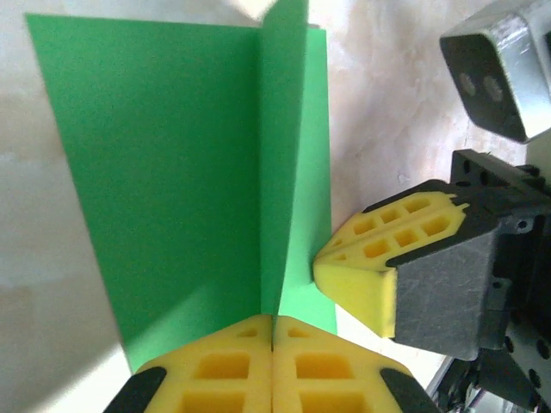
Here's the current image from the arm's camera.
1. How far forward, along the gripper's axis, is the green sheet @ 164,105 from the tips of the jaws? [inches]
In the gripper's forward direction, the gap from the tips to the green sheet @ 164,105 measures 1.0 in.
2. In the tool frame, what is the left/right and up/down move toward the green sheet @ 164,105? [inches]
To line the gripper up with the green sheet @ 164,105 in its own frame, it should move 1.2 in to the left and 2.2 in up.
